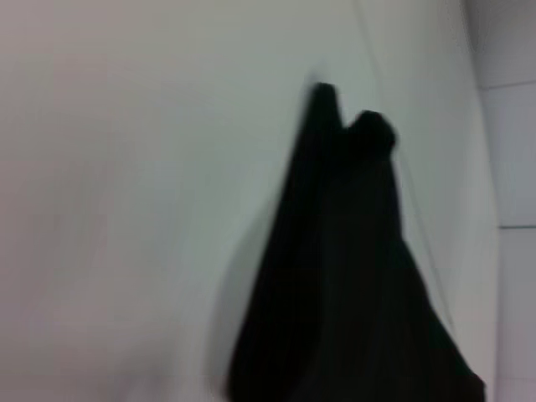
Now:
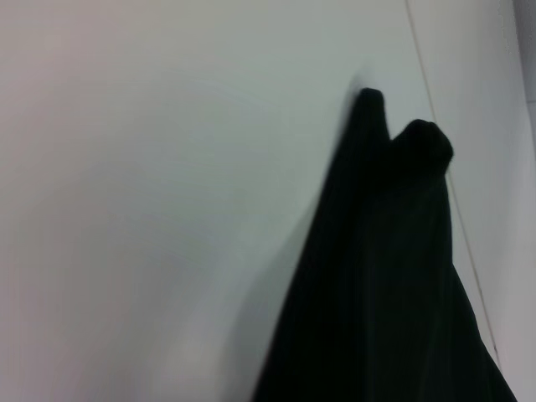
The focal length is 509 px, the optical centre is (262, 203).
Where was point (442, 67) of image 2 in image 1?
[392, 59]
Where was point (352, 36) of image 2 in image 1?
[307, 35]
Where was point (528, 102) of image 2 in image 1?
[479, 88]
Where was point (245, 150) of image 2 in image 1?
[216, 138]
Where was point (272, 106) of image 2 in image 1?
[238, 100]
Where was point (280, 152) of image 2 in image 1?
[245, 140]
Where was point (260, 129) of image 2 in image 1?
[228, 120]
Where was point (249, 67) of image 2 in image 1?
[218, 67]
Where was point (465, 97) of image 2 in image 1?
[415, 86]
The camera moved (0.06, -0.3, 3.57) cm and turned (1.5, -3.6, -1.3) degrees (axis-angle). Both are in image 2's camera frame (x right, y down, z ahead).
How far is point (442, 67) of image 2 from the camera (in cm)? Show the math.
In image 1: (392, 59)
Lens distortion: small
Without the rotation = (392, 59) rotated by (-1.5, 3.6, 1.3) degrees = (429, 74)
Shift in x = 429 - 442 = -13 px
Pixels from centre = 429 - 262 = 167 px
Depth = (focal length * move right - pixels from centre * move ahead) / shift = (509 * 0.06 - 167 * 3.57) / (-13) = (30.54 - 596.19) / (-13) = -565.65 / (-13) = 43.5 cm
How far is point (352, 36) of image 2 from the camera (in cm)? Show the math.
In image 1: (307, 35)
Lens distortion: small
Without the rotation = (307, 35) rotated by (-1.5, 3.6, 1.3) degrees = (343, 50)
Shift in y = 50 - 36 = 14 px
Pixels from centre = 50 - 203 = -153 px
Depth = (focal length * move down - pixels from centre * move ahead) / shift = (509 * (-0.3) - (-153) * 3.57) / 14 = (-152.7 - (-546.21)) / 14 = 393.51 / 14 = 28.1 cm
